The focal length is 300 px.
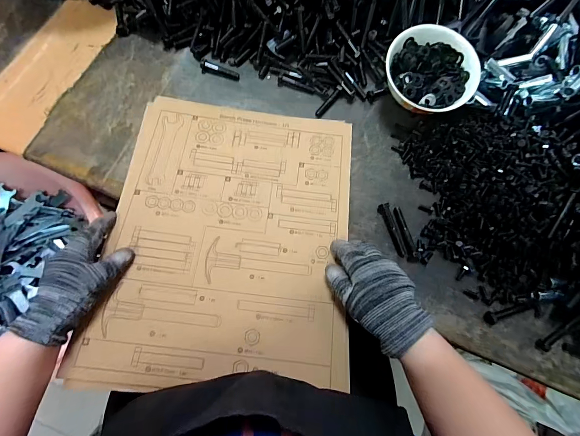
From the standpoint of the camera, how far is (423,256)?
1.385 feet

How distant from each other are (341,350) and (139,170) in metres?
0.348

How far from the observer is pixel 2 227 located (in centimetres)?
55.0

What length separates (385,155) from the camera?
468 mm

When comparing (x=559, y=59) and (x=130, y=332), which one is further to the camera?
(x=559, y=59)

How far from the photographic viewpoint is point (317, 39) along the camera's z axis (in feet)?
1.625

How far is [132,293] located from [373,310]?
0.272 meters

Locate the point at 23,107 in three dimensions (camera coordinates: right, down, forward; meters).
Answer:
(-0.389, -0.161, 0.440)

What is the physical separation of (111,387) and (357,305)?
10.75 inches

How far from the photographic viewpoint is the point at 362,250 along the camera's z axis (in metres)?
0.355

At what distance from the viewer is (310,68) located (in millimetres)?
485

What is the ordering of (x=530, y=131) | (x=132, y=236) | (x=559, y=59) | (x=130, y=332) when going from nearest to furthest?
(x=130, y=332), (x=132, y=236), (x=530, y=131), (x=559, y=59)

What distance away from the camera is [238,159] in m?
0.435

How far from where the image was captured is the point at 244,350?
33.8 centimetres

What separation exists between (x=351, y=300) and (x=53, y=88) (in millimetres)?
526

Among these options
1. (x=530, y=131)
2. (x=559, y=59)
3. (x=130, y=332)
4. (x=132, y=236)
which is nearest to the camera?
(x=130, y=332)

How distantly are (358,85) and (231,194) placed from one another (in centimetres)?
28.4

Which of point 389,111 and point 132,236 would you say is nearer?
point 132,236

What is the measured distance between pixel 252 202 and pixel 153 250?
138 millimetres

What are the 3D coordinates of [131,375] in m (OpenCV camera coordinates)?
(-0.168, 0.167, 0.319)

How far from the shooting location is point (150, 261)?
0.370 m

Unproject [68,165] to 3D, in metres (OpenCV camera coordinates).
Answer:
(-0.311, -0.074, 0.425)

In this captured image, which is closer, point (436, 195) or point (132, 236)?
point (132, 236)
